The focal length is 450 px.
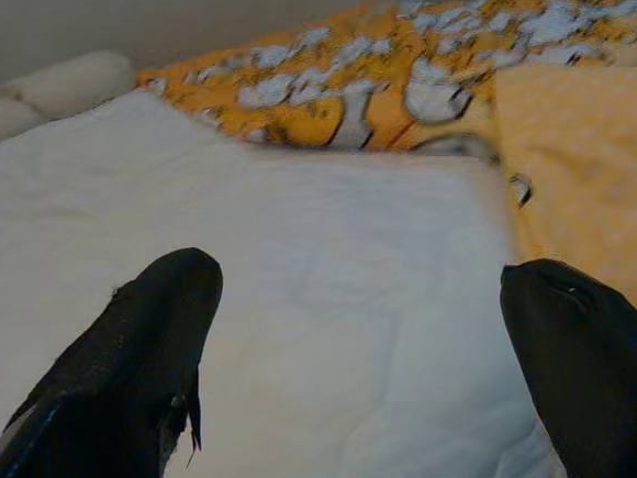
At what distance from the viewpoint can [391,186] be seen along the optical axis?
1.749 feet

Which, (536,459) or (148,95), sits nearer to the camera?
(536,459)

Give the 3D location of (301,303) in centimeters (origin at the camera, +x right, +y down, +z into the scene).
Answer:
(-1.5, 5.9, 40.9)

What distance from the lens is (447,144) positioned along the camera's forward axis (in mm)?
547

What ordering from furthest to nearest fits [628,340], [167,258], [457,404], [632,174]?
[632,174], [457,404], [167,258], [628,340]

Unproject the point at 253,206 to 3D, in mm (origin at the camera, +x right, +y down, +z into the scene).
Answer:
(-81, -41, 563)

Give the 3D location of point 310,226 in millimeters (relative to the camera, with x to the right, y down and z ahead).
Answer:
(-9, -13, 501)

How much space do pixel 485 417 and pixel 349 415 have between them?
0.099 m

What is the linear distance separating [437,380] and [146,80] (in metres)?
1.088

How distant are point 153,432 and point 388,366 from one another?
0.293 m

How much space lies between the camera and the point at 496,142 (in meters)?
0.476

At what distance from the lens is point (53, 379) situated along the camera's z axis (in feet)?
0.199

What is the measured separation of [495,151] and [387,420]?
1.056 ft

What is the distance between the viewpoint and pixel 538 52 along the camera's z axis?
29.11 inches

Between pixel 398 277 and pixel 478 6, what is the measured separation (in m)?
0.946

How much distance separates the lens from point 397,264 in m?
0.426

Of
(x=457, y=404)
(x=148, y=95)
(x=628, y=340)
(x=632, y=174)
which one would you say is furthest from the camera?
(x=148, y=95)

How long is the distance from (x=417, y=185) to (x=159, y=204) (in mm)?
346

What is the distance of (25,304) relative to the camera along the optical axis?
0.491 metres

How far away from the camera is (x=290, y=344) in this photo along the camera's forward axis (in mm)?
374

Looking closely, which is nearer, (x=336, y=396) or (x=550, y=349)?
(x=550, y=349)

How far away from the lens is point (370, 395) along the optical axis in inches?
12.95

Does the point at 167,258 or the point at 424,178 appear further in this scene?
the point at 424,178
